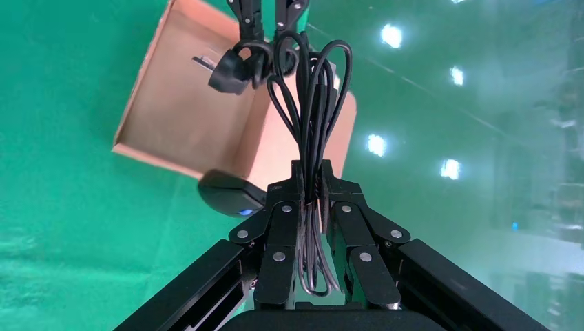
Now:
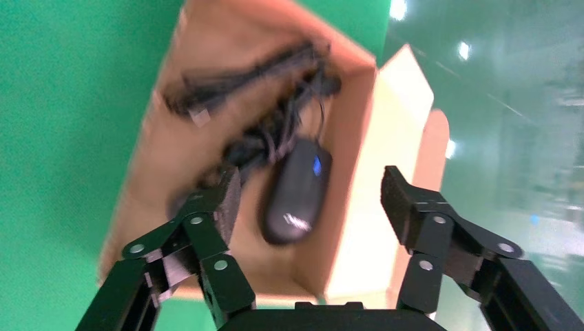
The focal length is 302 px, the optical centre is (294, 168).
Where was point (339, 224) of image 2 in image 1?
[254, 141]
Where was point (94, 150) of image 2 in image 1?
[109, 80]
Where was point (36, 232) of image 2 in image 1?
[78, 117]
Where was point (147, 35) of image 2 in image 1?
[140, 24]
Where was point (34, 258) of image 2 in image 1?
[76, 130]
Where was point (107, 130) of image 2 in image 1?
[117, 71]
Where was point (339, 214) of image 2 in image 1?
[254, 136]
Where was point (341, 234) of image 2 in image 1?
[255, 147]
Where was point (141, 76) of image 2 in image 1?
[136, 45]
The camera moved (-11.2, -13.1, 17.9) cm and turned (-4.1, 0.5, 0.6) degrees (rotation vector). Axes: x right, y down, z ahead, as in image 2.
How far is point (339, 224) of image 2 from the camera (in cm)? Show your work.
Same point in image 1: (254, 141)
Lens distortion: small
With the camera's turn undone = (254, 141) rotated by (4.1, -0.5, -0.6) degrees = (251, 119)
Shift in y = 119 − 224 = -105 px
Pixels from centre = 119 − 168 = -49 px
Depth = (focal length × move down − pixels from centre × move ahead) / shift = (302 × (-13.1) − (-49) × 17.9) / (-105) = (-3956.2 − (-877.1)) / (-105) = -3079.1 / (-105) = 29.3 cm
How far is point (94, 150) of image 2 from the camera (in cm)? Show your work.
Same point in image 1: (109, 80)
Lens distortion: small
With the camera's turn undone = (109, 80) rotated by (4.1, -0.5, -0.6) degrees = (100, 57)
Shift in y = 57 − 150 = -93 px
Pixels from centre = 57 − 168 = -111 px
Depth = (focal length × move down − pixels from centre × move ahead) / shift = (302 × (-13.1) − (-111) × 17.9) / (-93) = (-3956.2 − (-1986.9)) / (-93) = -1969.3 / (-93) = 21.2 cm
